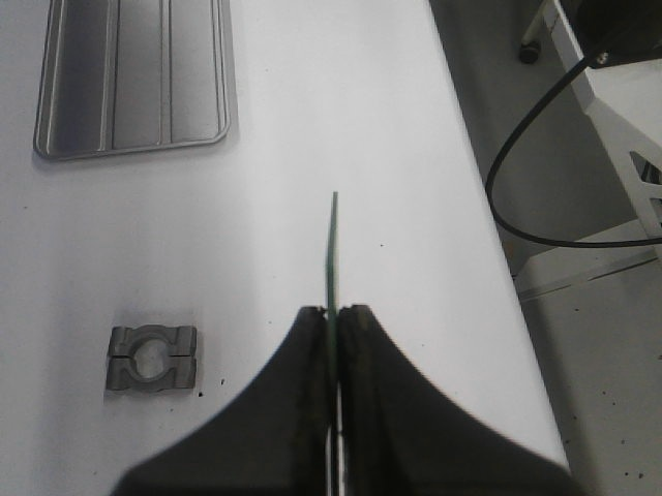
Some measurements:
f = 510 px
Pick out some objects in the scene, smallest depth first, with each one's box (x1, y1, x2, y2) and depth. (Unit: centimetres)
1. gray metal clamp block: [106, 324, 197, 393], 30.9 cm
2. gray compartment tray: [34, 0, 230, 159], 41.1 cm

